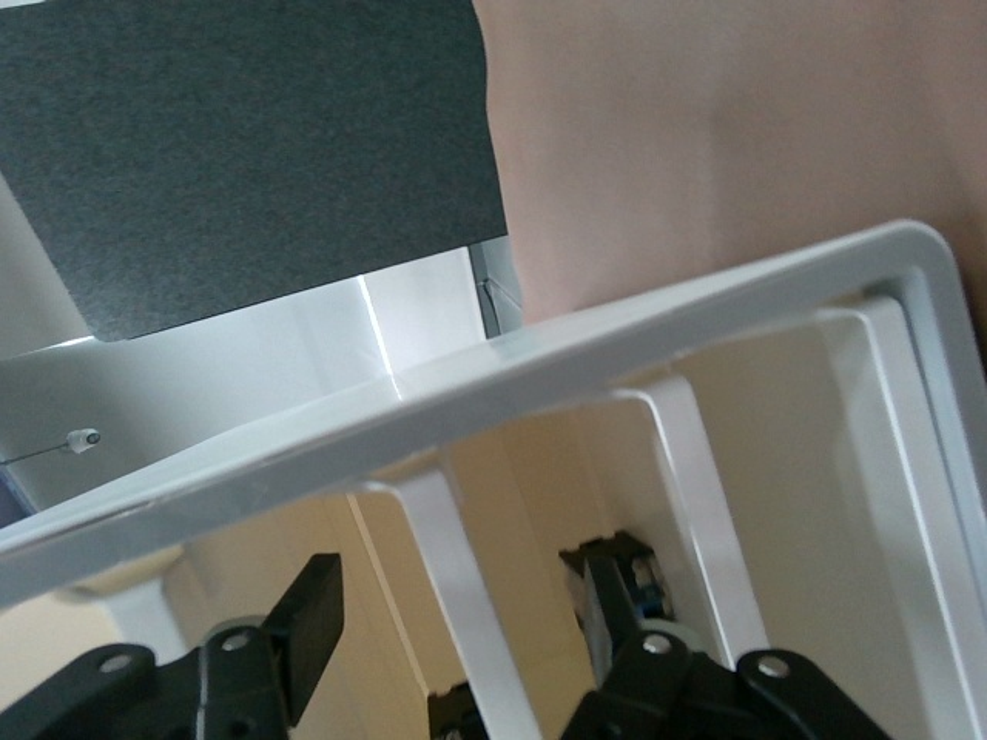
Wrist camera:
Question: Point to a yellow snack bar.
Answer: I can't tell, because I don't see any yellow snack bar.

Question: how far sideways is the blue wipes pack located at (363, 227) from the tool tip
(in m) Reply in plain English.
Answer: I can't answer that: there isn't a blue wipes pack in the photo.

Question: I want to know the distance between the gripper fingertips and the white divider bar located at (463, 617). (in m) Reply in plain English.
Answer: The gap from the gripper tips to the white divider bar located at (463, 617) is around 0.021 m.

